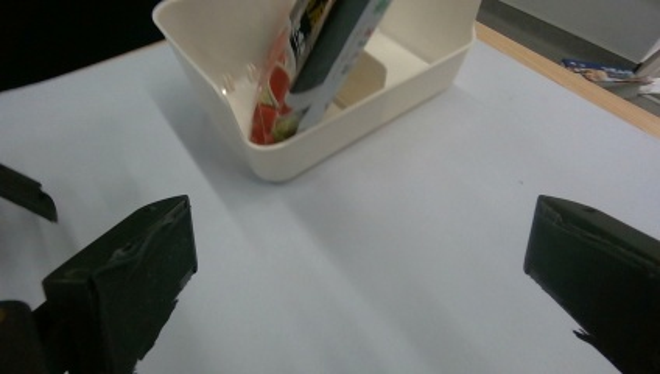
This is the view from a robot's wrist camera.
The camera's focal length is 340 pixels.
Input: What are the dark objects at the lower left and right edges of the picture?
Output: Gripper jaws
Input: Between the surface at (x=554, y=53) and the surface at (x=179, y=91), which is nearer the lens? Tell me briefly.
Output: the surface at (x=179, y=91)
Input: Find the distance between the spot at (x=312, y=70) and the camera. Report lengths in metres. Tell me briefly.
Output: Estimated at 0.180 meters.
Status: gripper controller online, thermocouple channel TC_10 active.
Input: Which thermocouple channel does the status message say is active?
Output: The active thermocouple channel is TC_10.
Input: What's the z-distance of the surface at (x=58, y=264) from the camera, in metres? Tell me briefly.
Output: 0.229 meters from the camera.
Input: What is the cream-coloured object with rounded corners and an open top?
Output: It is a plastic storage bin.
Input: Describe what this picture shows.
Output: A robot gripper's dark jaws are held over a white tabletop, with a cream plastic bin holding some colourful packaging near the top.
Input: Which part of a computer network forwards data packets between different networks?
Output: A router
